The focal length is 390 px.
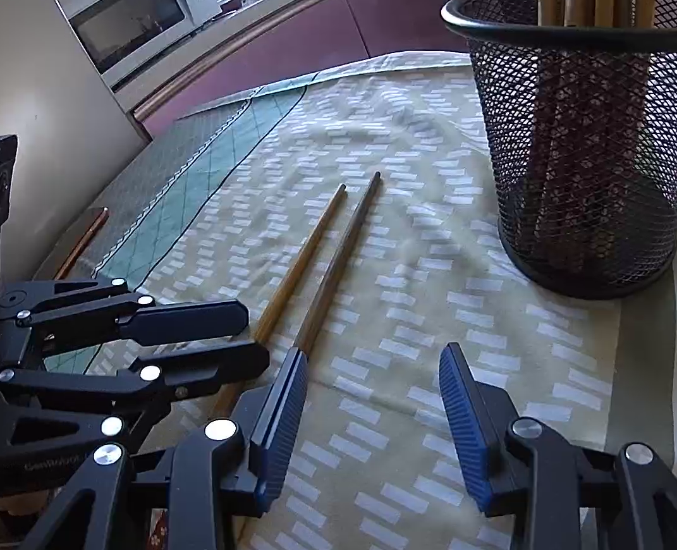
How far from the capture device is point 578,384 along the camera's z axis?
0.327 ft

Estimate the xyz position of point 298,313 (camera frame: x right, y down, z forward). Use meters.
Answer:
(-0.018, 0.017, 0.173)

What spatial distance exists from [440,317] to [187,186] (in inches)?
10.37

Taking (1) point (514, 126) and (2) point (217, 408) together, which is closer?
(1) point (514, 126)

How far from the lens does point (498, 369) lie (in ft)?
0.390

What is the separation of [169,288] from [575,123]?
229 millimetres

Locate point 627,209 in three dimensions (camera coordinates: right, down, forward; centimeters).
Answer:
(8.4, -1.9, 9.0)

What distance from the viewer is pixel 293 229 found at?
215 mm

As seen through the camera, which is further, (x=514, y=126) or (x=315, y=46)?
(x=315, y=46)

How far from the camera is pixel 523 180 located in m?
0.111

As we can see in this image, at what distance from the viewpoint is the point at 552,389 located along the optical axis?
0.104m

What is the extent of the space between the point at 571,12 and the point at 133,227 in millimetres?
356

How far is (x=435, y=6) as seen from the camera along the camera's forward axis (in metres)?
1.366

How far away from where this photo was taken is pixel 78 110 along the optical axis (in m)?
0.429

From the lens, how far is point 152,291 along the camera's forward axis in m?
0.235

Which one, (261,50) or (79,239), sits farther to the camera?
(261,50)

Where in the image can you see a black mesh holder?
(590, 153)

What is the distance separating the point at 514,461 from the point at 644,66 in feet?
0.305
